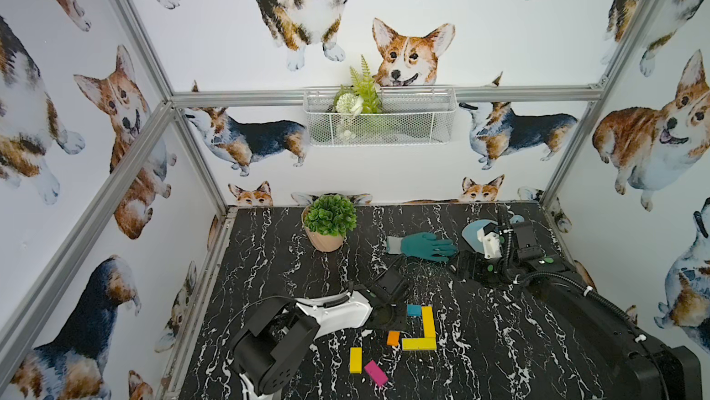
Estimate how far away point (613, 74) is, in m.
0.897
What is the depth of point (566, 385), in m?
0.845
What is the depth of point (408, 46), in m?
0.873
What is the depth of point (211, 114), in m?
0.990
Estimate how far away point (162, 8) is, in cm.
78.5
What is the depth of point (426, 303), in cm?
98.6
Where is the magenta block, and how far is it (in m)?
(375, 371), 0.860 m
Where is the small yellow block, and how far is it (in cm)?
(355, 353), 88.6 cm
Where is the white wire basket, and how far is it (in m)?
(408, 115), 0.860 m
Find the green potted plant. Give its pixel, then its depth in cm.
(327, 219), 97.7 cm
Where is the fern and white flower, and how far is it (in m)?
(358, 105), 0.831 m
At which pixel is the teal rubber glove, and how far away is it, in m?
(428, 245), 1.114 m
